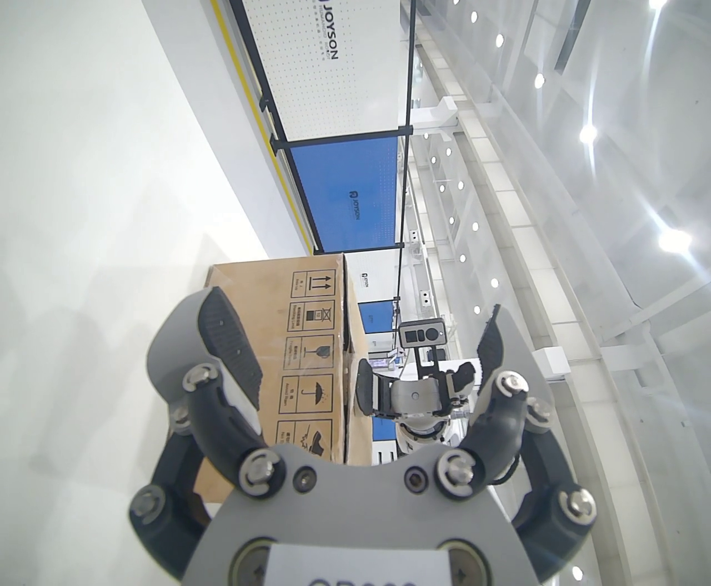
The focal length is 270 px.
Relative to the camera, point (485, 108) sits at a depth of 6211 mm.
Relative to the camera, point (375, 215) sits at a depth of 2811 mm.
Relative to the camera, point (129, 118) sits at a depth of 213 mm.
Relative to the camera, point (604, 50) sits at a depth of 3322 mm.
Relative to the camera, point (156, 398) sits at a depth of 222 mm.
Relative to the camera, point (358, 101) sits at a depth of 1885 mm.
